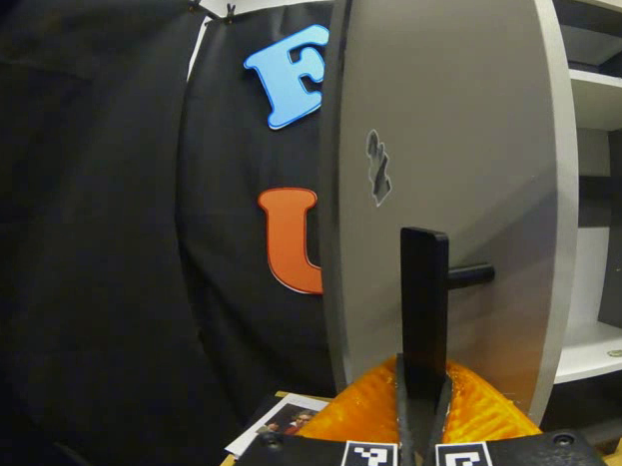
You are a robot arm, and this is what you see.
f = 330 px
Question: Which sits further from the lens, pixel x=202, y=373 or the paper sheet @ x=283, y=417?
Answer: Pixel x=202, y=373.

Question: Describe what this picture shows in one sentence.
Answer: A gripper with orange fingers is in front of a grey cabinet door with a black handle, beside open white shelves and a black cloth backdrop with blue and orange letters on it.

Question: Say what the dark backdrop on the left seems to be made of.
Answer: Black fabric

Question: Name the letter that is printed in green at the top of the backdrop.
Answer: The top letter is blue, not green; it looks like an F.

